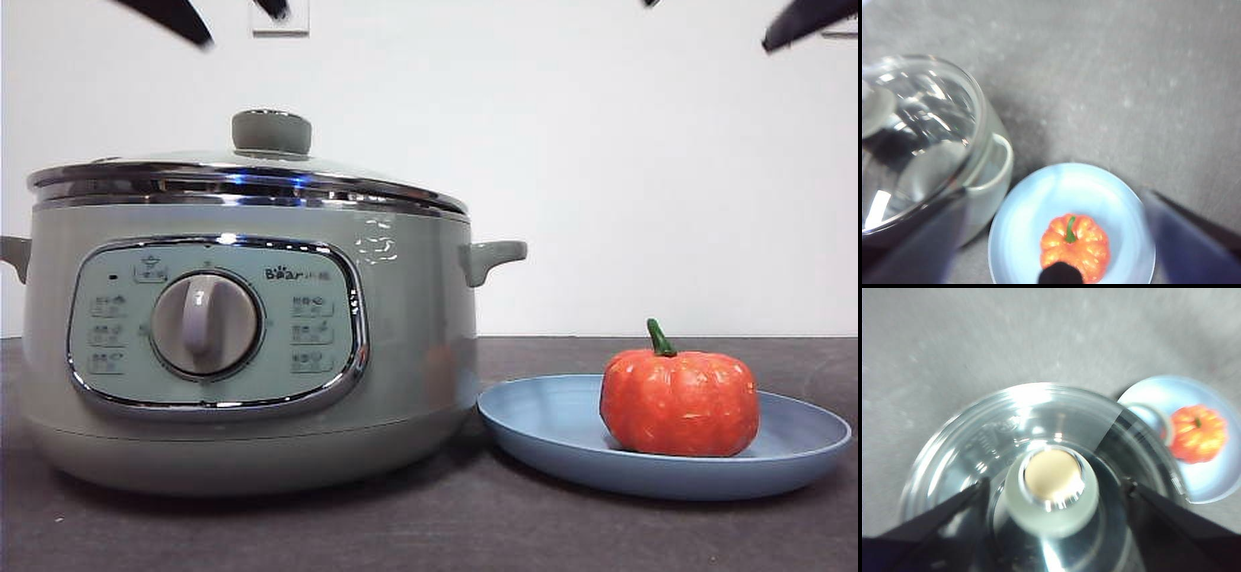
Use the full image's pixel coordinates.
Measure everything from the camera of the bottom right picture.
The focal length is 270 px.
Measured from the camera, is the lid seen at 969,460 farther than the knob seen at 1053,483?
Yes
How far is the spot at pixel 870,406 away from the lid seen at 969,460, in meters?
Roughly 0.255m
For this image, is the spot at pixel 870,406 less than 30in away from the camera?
Yes
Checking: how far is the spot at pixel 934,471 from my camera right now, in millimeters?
Roughly 249mm
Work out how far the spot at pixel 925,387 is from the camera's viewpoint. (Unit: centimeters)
Roughly 43.9cm
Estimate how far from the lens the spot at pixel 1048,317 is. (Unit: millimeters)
Roughly 519mm
